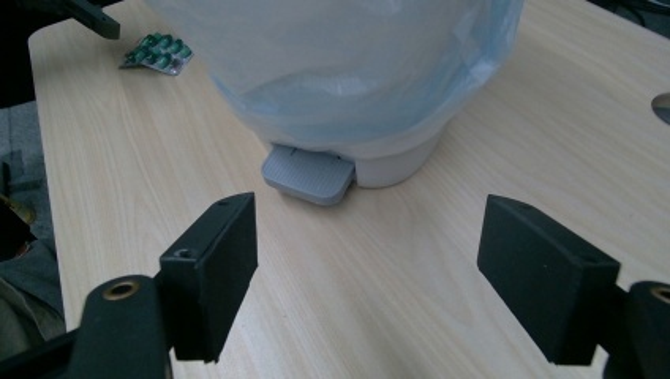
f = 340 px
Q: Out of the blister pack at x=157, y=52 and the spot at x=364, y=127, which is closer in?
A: spot at x=364, y=127
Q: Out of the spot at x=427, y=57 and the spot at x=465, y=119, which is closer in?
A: spot at x=427, y=57
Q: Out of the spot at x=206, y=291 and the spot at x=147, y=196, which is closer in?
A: spot at x=206, y=291
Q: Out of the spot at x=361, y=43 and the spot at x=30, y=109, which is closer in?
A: spot at x=361, y=43
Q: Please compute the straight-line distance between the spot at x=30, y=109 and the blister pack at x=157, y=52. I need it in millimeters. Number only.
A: 1362
